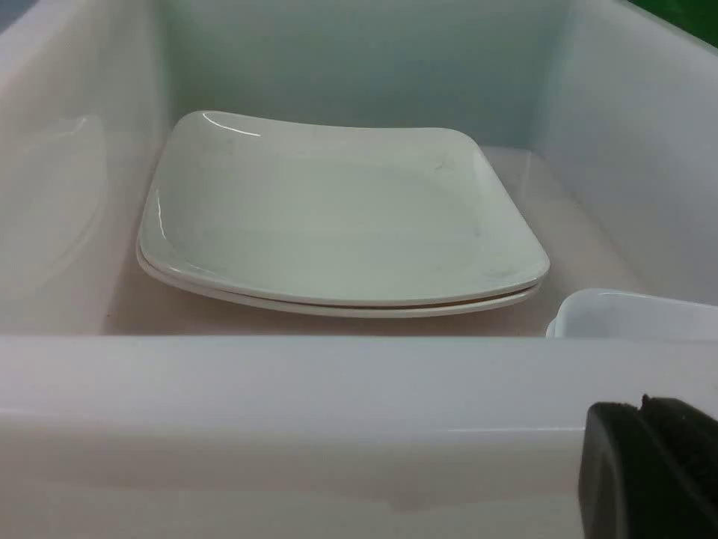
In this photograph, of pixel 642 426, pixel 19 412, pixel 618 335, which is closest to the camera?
pixel 642 426

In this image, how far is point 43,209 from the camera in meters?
0.287

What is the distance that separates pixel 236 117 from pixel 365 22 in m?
0.137

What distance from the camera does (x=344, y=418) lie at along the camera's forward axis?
0.134 metres

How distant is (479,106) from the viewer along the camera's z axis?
0.609 metres

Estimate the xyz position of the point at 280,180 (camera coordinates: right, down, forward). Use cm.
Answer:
(-5.4, -6.2, 47.3)

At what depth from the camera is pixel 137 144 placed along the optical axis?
0.448 meters

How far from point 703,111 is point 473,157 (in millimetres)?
165

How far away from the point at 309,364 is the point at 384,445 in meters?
0.024

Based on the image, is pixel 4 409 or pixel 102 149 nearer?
pixel 4 409

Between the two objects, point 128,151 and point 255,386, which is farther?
point 128,151

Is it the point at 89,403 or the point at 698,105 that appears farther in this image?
the point at 698,105

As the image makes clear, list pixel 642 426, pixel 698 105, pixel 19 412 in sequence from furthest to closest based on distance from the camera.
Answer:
pixel 698 105 > pixel 19 412 > pixel 642 426

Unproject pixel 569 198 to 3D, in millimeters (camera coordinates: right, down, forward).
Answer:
(171, -58, 544)

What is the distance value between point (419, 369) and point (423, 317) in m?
0.208

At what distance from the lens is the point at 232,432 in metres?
0.133

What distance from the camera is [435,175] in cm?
50.6

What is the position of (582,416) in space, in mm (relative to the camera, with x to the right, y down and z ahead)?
(45, 30, 136)

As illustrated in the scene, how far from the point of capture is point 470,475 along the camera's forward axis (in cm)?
13.8

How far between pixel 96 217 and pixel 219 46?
26.4cm

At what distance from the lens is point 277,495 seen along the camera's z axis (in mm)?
144

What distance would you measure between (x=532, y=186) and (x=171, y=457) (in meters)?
0.472

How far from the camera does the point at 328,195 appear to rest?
0.466 metres
